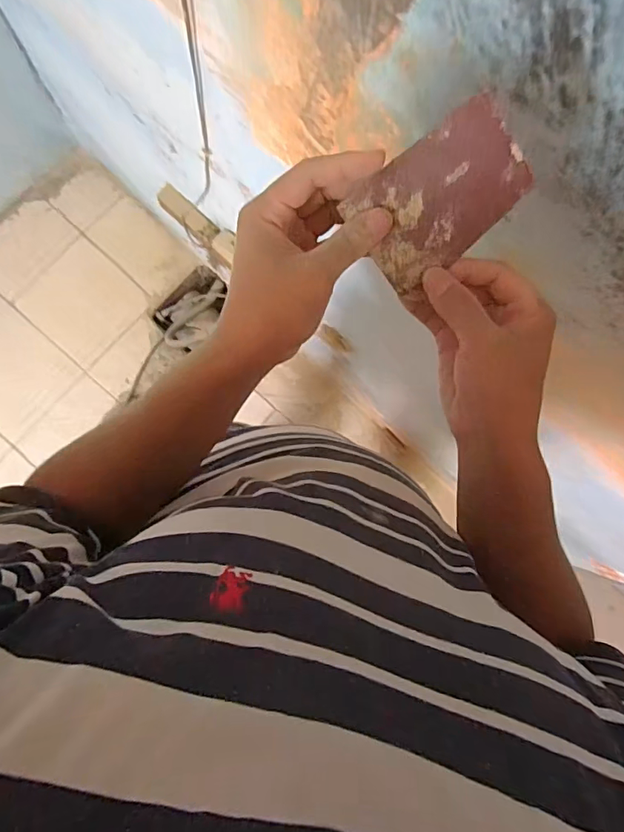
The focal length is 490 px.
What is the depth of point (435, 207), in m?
0.29
